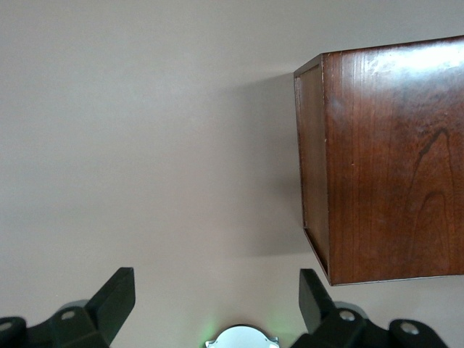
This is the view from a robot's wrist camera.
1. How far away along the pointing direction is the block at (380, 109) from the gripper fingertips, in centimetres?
22.3 centimetres
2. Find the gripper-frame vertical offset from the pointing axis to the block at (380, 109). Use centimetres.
13.4 centimetres up
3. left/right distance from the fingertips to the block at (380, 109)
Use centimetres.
20.7 centimetres to the right
